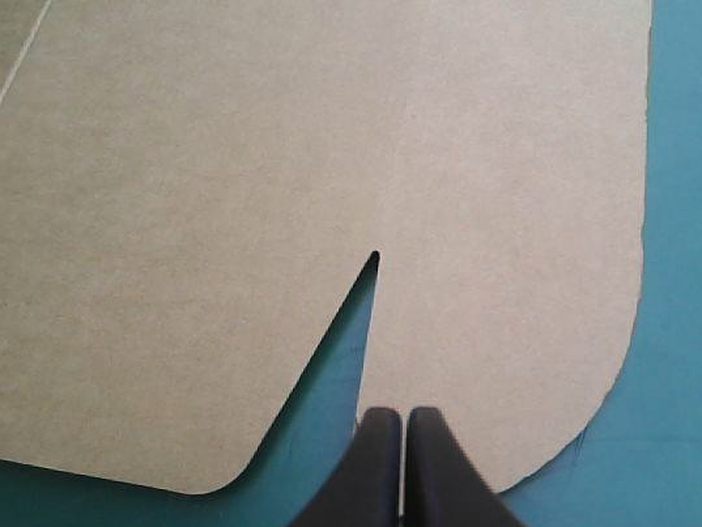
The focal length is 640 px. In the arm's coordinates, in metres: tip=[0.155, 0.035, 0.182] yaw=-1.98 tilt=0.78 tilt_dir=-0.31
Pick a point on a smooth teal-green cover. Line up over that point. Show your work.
Smooth teal-green cover: pixel (679, 502)
Spot straight below the gripper: (423, 502)
Gap right in the image ≈ 0.082 m
Gap up in the image ≈ 0.001 m
Image right, in the arm's axes = (cos(yaw), sin(yaw)) = (cos(-1.98), sin(-1.98)) = (-0.398, -0.917)
Image up, in the arm's axes = (-sin(yaw), cos(yaw)) = (0.917, -0.398)
Move = gap right * image right + gap up * image up = 0.082 * (-0.398, -0.917) + 0.001 * (0.917, -0.398) = (-0.032, -0.076) m
Target = tip + move = (0.155, 0.035) + (-0.032, -0.076) = (0.123, -0.041) m
Length of the move = sqrt((-0.032)^2 + (-0.076)^2) = 0.082 m
Lined up before the move (within 0.02 m)? 0.082 >= 0.02, so no
